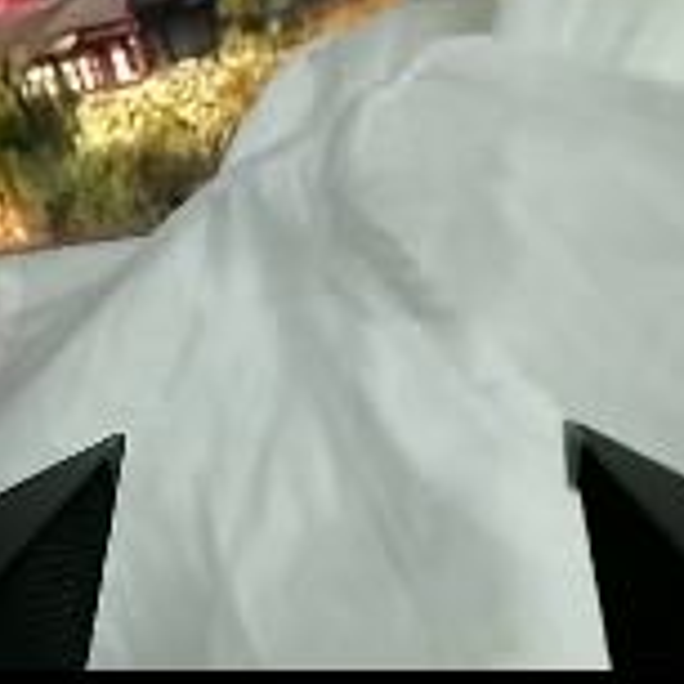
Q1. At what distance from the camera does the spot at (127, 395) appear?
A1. 262 millimeters

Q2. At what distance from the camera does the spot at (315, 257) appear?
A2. 262 millimeters

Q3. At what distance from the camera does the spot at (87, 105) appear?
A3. 273 millimeters

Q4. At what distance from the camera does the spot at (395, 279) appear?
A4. 262 millimeters

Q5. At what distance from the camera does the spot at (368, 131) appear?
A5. 260 millimeters

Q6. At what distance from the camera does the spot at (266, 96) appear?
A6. 274 millimeters

